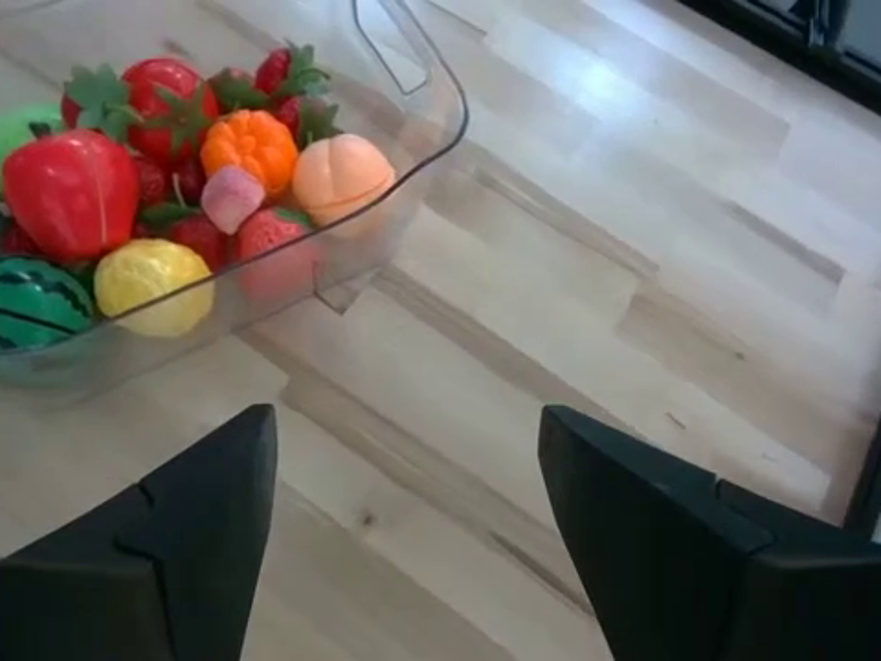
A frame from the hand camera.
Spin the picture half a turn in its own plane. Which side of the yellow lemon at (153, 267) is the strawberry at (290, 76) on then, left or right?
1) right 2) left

2

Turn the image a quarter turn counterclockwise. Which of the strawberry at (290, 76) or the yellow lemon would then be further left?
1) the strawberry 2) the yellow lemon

1

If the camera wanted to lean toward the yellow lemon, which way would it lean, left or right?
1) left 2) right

1

